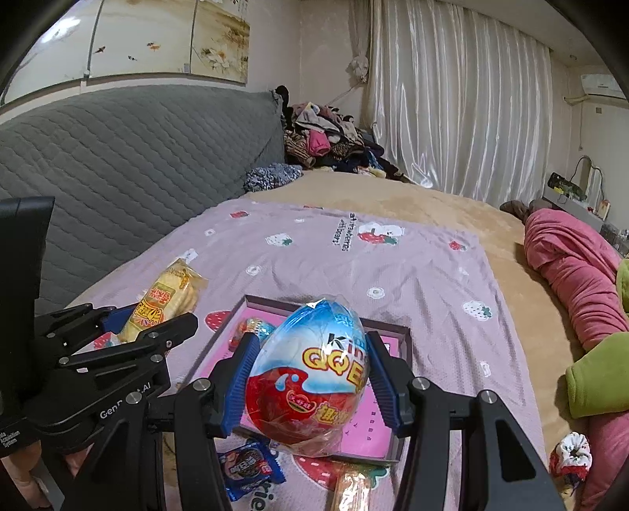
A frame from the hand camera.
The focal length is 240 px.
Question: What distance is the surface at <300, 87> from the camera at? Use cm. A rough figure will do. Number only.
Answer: 204

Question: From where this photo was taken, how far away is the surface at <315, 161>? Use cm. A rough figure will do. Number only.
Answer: 162

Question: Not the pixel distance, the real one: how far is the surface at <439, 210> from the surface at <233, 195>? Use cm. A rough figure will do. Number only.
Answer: 99

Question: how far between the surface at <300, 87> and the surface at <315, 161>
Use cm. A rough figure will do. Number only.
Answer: 131

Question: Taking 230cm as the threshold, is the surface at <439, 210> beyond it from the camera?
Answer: no

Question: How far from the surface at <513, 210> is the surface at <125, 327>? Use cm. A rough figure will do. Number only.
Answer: 184

